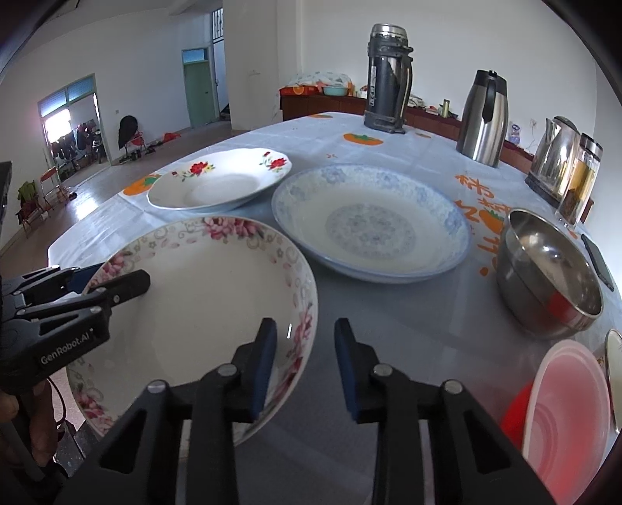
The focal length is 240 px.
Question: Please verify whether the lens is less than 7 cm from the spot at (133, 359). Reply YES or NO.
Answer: NO

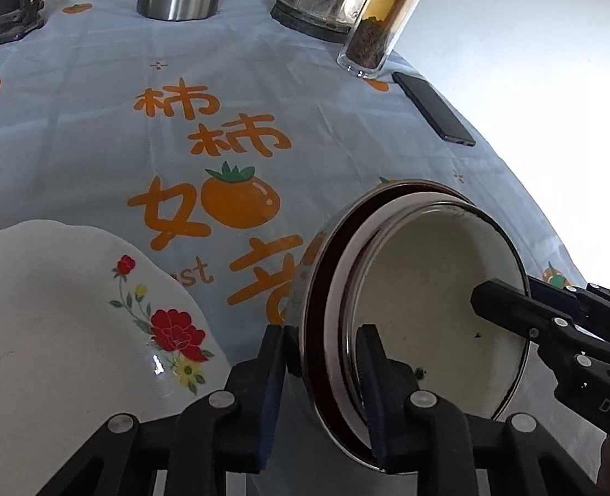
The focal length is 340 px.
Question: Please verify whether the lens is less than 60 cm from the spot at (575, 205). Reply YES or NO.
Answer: NO

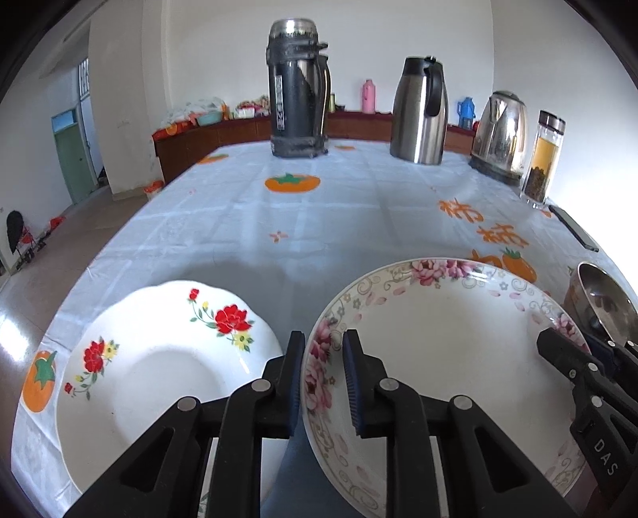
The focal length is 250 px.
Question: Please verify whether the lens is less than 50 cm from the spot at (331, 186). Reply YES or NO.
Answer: YES

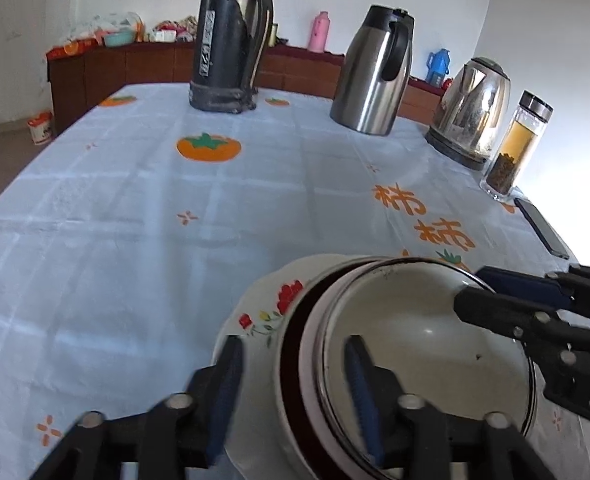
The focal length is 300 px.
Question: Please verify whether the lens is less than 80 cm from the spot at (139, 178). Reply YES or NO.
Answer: YES

